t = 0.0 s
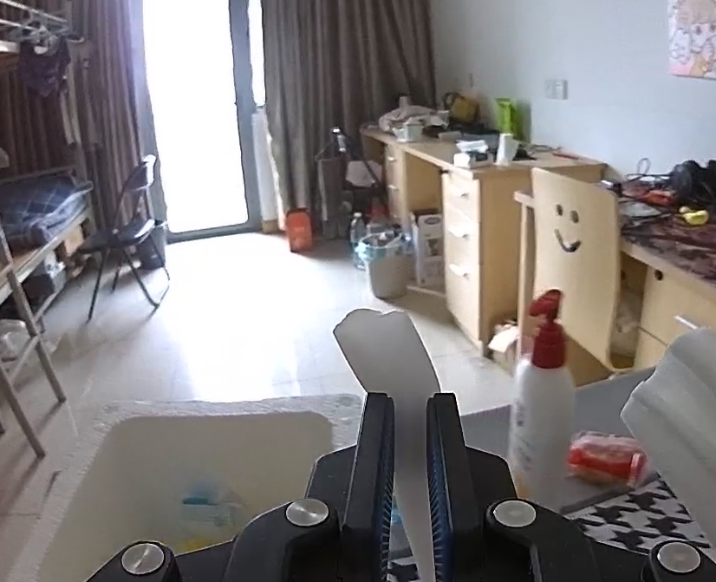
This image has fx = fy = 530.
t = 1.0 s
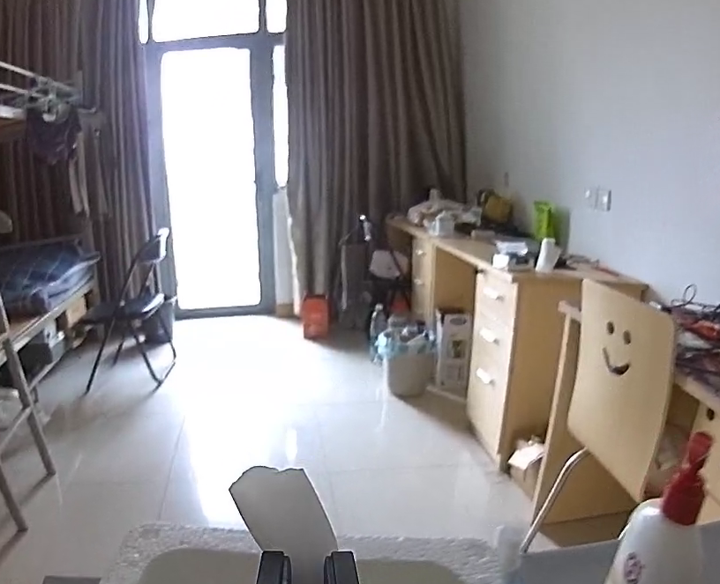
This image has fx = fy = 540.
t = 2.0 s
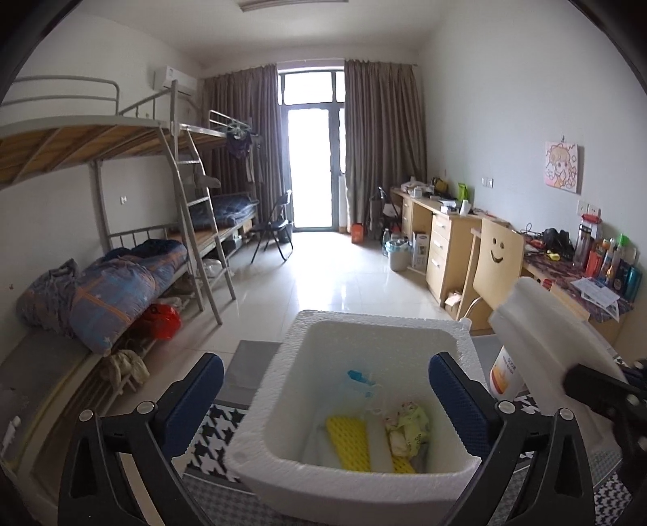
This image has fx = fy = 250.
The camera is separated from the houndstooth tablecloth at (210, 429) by two hundred seventy-one millimetres.
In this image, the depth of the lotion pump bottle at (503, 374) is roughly two hundred seventy-nine millimetres.
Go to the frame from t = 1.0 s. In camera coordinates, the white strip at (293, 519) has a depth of one hundred twenty-two millimetres.
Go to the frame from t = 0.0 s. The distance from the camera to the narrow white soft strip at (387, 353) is one hundred thirty-four millimetres.
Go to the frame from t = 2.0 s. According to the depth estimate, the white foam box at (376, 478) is one hundred one millimetres from the camera.
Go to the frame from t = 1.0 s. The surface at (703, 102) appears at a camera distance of one thousand four hundred forty-seven millimetres.
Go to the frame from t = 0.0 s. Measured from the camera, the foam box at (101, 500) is two hundred sixty-five millimetres away.
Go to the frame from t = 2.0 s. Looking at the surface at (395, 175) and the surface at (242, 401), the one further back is the surface at (395, 175).
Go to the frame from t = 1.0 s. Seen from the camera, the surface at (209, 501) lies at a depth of one thousand six hundred seventy-three millimetres.
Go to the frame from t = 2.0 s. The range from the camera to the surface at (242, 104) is two thousand seven hundred ninety-one millimetres.
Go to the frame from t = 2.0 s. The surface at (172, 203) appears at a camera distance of two thousand seven hundred nine millimetres.
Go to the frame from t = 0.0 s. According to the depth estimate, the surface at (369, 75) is three thousand five hundred thirteen millimetres from the camera.
